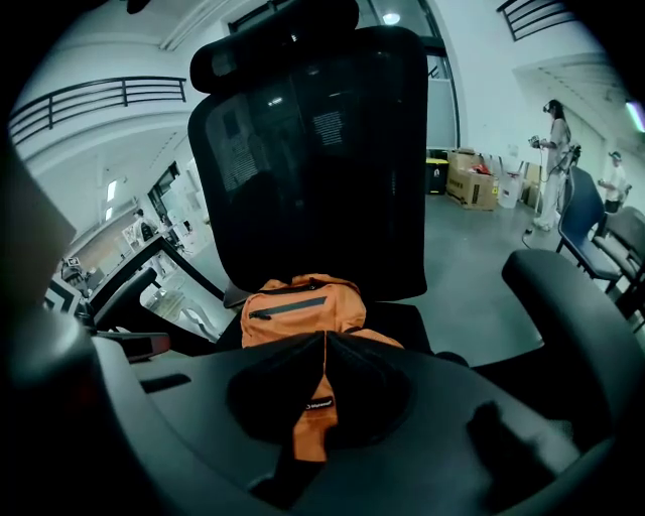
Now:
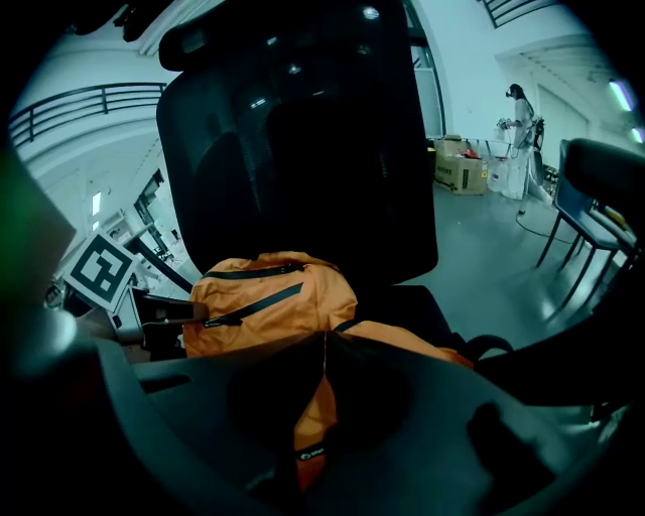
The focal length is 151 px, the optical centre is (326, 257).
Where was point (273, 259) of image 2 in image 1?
[303, 279]
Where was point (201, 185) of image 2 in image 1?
[241, 208]
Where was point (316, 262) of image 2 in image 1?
[337, 282]
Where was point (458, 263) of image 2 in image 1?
[459, 279]
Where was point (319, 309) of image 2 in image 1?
[337, 318]
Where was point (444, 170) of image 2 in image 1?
[456, 184]
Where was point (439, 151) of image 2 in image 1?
[452, 164]
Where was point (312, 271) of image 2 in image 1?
[334, 289]
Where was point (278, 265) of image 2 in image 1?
[307, 283]
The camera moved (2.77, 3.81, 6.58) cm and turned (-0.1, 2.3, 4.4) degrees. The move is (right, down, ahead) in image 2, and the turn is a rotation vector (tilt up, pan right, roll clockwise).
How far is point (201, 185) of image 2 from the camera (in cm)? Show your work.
Match in image 1: (241, 208)
Lens distortion: too large to triangulate
Estimated depth: about 20.9 cm
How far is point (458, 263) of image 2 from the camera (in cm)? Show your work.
Match in image 1: (459, 279)
Lens distortion: too large to triangulate
Estimated depth: about 82.6 cm
